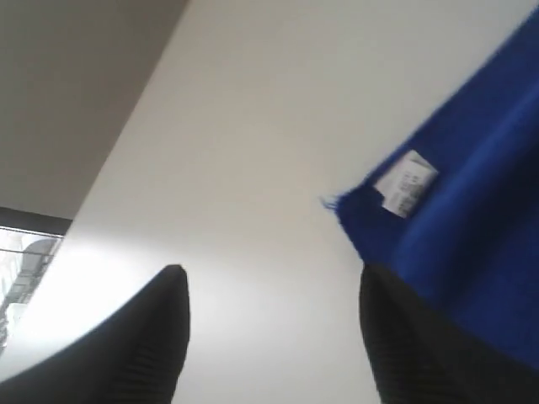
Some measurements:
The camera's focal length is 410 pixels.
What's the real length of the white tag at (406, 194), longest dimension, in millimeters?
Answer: 30 millimeters or so.
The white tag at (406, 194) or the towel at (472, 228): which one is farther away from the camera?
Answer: The farther one is the white tag.
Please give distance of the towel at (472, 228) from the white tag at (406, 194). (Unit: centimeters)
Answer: The distance is about 3.4 centimeters.
